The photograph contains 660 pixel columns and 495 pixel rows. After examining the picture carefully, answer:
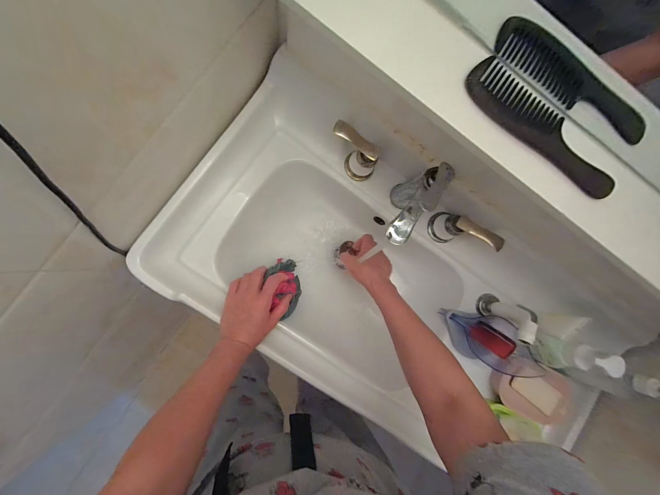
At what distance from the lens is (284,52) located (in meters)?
0.47

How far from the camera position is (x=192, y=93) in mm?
381

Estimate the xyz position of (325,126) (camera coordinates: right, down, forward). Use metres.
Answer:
(-0.008, -0.230, 0.535)

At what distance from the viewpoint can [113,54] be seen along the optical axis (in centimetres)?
25.0

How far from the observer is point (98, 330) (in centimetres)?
59.2

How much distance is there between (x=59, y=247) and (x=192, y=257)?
191mm

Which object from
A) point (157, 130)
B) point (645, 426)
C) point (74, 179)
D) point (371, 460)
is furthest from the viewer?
point (645, 426)

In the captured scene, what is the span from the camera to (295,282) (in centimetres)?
57.2

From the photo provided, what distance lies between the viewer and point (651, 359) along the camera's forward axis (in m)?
0.54

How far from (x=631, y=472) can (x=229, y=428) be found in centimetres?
72.9

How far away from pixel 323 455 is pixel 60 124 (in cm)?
47.9

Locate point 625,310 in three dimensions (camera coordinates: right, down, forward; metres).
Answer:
(0.562, 0.120, 0.535)

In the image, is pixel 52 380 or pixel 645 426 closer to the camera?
pixel 645 426

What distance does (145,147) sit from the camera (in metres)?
0.36

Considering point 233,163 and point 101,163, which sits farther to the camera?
point 233,163

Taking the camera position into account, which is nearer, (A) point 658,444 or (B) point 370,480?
(B) point 370,480

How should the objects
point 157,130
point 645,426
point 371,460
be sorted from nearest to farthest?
point 157,130, point 371,460, point 645,426

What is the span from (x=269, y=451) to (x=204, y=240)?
14.43 inches

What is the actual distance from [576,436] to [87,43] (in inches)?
37.19

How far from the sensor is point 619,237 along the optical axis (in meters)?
0.30

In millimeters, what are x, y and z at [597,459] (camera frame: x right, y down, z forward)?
(518, 411, 545)

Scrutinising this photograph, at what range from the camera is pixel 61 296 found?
424 millimetres

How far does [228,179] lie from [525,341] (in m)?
0.60
